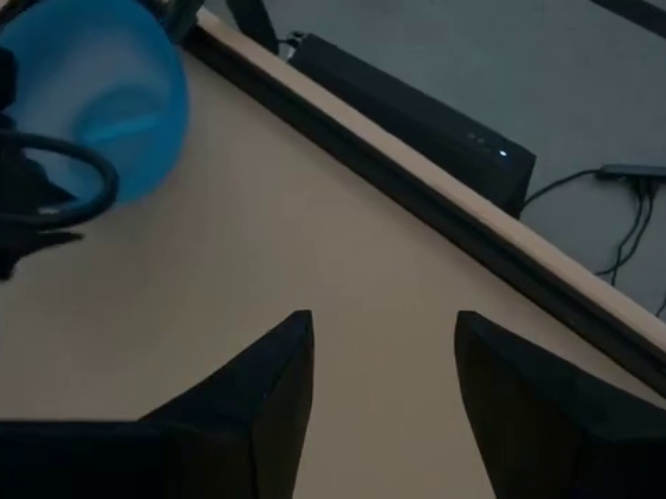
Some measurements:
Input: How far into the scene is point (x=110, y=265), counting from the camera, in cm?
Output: 36.3
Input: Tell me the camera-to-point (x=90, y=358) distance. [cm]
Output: 34.7
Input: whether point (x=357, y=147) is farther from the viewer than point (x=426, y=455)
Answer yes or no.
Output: Yes.
